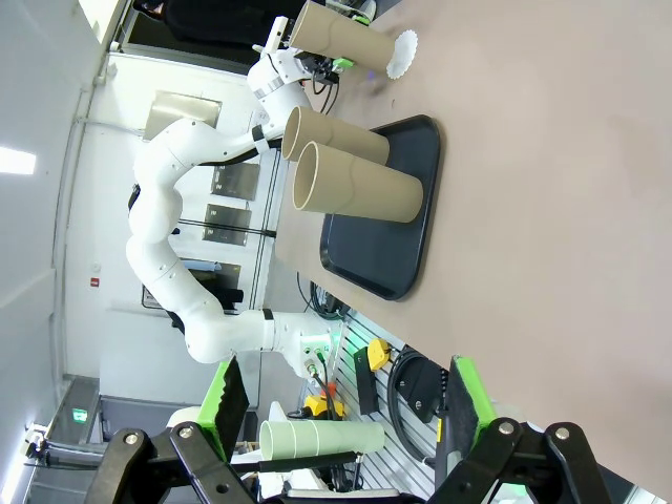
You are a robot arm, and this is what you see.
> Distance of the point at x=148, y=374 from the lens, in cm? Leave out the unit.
405.1
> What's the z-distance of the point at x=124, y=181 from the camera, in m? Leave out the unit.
3.685
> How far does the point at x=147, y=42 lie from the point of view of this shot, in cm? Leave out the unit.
354.1
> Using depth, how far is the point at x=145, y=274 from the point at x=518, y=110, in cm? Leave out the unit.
81.7
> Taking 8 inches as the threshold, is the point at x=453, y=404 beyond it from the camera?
no
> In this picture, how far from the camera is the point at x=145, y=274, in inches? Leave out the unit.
32.2
